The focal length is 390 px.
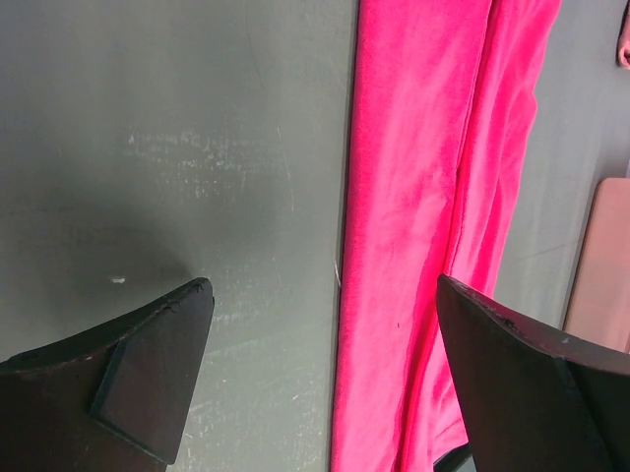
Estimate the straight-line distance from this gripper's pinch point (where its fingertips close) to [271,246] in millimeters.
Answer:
40

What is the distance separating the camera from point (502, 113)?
28.2cm

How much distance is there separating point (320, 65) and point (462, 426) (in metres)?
0.344

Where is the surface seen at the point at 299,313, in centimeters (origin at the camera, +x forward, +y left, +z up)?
(20.1, 1.1, -4.0)

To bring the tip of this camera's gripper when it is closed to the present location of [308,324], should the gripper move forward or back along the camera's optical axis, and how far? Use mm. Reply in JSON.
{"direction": "forward", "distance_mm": 58}

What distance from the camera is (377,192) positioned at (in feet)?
0.688

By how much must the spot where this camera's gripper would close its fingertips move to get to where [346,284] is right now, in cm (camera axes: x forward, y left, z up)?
(6.6, -1.4, -0.8)

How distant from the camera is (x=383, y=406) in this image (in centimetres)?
26.6

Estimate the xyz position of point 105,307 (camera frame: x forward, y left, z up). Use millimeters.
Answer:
(135, 76, -25)

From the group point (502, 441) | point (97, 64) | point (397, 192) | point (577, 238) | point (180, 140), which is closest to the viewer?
point (502, 441)

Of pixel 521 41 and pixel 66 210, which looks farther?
pixel 521 41

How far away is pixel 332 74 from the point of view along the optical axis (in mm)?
180

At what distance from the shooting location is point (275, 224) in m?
0.178

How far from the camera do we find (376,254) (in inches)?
8.78

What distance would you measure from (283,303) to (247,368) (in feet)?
0.116

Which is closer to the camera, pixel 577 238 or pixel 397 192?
pixel 397 192

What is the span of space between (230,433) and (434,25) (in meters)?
0.240

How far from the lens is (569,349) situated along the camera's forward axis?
0.078 metres

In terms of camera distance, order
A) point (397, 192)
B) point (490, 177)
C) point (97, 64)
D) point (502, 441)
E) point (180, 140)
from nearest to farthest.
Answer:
point (502, 441)
point (97, 64)
point (180, 140)
point (397, 192)
point (490, 177)

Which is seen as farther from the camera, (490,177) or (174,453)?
(490,177)

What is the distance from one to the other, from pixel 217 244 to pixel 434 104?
0.156 metres

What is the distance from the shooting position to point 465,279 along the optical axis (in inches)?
11.82

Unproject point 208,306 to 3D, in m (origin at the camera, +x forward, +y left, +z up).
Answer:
(0.143, 0.042, -0.026)

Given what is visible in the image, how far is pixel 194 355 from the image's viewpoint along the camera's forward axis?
0.128 meters

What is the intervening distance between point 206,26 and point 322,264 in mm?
120

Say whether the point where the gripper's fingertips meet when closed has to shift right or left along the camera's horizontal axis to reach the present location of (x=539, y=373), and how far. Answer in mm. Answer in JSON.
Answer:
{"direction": "right", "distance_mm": 43}

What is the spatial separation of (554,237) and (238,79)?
0.445 meters
